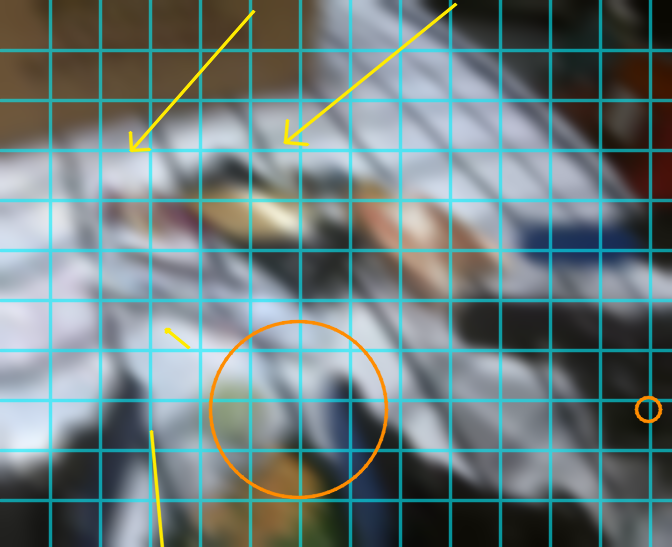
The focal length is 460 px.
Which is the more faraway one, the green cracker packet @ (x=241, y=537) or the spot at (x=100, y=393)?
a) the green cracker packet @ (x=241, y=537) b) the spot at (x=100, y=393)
b)

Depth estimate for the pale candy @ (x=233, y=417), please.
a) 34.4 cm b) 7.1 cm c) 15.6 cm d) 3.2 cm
c)

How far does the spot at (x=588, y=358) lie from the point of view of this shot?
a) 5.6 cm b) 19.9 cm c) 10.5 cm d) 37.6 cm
c)

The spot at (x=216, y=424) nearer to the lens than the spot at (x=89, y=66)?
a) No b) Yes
b)

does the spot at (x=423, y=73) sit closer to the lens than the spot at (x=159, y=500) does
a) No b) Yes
a)

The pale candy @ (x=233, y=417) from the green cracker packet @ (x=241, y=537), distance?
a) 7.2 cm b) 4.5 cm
b)

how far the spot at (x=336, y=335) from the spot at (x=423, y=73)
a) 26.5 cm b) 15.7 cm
a)

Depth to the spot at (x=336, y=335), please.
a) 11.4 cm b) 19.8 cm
b)

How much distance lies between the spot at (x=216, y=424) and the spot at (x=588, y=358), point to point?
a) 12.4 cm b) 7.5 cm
a)

